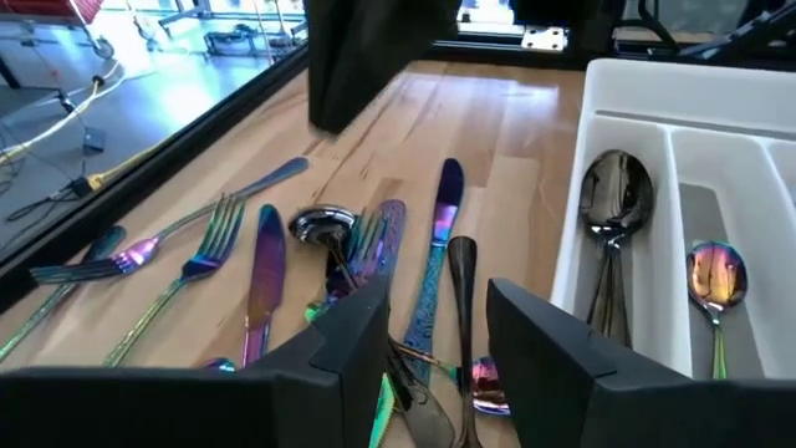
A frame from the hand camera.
[request] If the hand keeps moving straight where it points, how far until the fingertips are level with the dark black spoon handle at 463,248?
[A] 4.6 cm
[B] 15.8 cm
[C] 8.5 cm
[reply] [B] 15.8 cm
[request] Left or right: where is the dark black spoon handle at 463,248 relative to the jaws?
[A] right
[B] left
[reply] [A] right
[request] Give me the fingertip distance to the dark shiny spoon at 617,199.
[A] 34.5 cm
[B] 20.8 cm
[reply] [B] 20.8 cm
